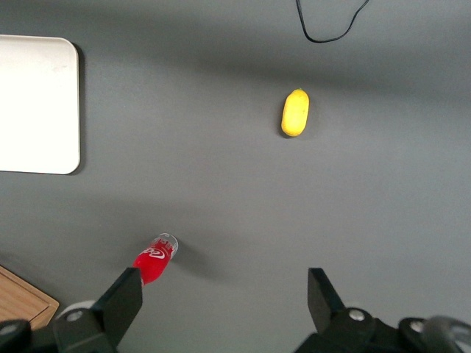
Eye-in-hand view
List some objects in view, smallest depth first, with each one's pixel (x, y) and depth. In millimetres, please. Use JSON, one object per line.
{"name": "yellow mango", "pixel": [294, 121], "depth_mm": 511}
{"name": "red soda bottle", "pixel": [152, 262], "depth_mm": 512}

